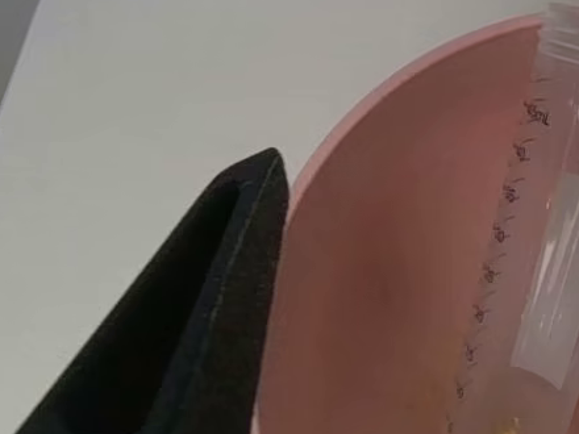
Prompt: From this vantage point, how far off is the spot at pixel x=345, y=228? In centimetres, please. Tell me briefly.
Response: Seen from the camera, the spot at pixel x=345, y=228 lies at a depth of 18.4 cm.

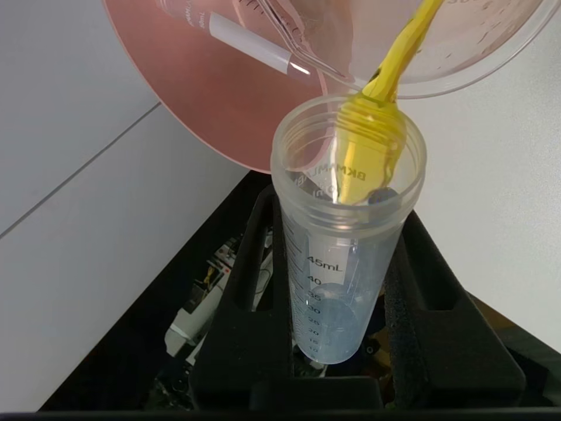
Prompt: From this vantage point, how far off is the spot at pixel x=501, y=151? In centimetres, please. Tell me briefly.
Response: Seen from the camera, the spot at pixel x=501, y=151 lies at a depth of 22.1 cm.

